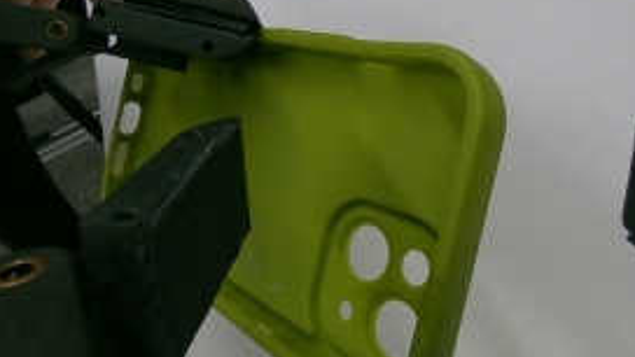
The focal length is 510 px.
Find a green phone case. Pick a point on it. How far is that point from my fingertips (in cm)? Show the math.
Where the fingertips would meet: pixel (433, 143), depth ≈ 11.2 cm
Green phone case: pixel (372, 117), depth ≈ 11.9 cm
Forward = object depth - fingertip depth = 11.9 - 11.2 = 0.7 cm
Right of the fingertips ≈ -1.4 cm
Down from the fingertips ≈ -0.6 cm
Total distance = sqrt(forward^2 + right^2 + down^2) = sqrt(0.7^2 + (-1.4)^2 + (-0.6)^2) = 1.7 cm
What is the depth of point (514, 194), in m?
0.233
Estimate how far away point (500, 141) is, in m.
0.100
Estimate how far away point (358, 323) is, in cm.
11.5
